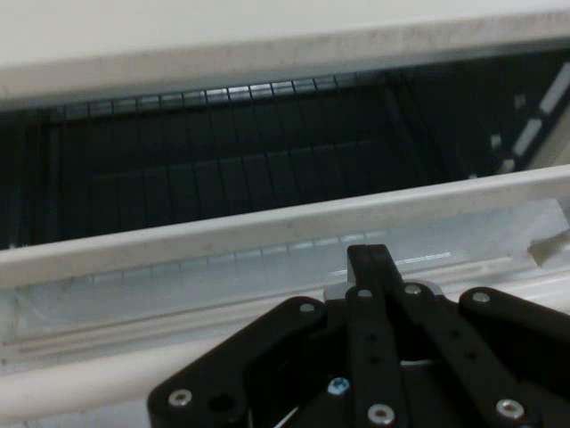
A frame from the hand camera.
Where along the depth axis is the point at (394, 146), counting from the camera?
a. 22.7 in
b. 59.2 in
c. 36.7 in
a
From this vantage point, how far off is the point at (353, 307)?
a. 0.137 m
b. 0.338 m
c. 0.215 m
a
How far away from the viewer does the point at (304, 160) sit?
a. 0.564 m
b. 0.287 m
a
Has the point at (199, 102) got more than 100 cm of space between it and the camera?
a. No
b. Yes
a
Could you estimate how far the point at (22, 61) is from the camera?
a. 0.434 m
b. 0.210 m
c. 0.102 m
b
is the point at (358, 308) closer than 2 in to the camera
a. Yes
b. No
b
